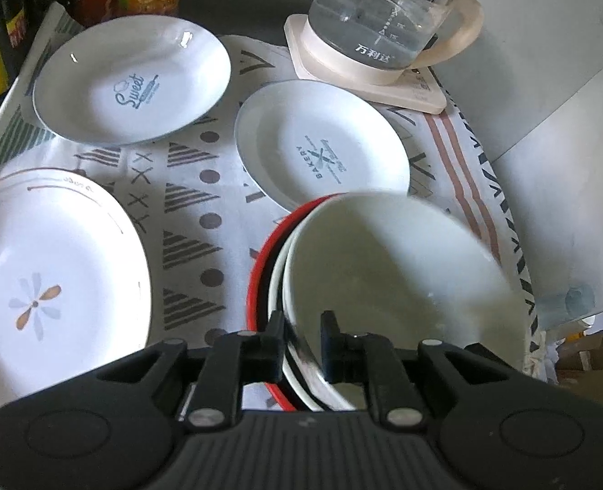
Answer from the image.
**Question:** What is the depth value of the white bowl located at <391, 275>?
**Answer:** Roughly 22 centimetres from the viewpoint.

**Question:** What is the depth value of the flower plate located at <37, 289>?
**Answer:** Roughly 19 centimetres from the viewpoint.

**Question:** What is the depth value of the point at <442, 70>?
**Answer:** Roughly 58 centimetres from the viewpoint.

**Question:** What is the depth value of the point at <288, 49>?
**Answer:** Roughly 38 centimetres from the viewpoint.

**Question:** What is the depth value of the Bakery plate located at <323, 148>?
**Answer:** Roughly 33 centimetres from the viewpoint.

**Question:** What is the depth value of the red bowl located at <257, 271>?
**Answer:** Roughly 18 centimetres from the viewpoint.

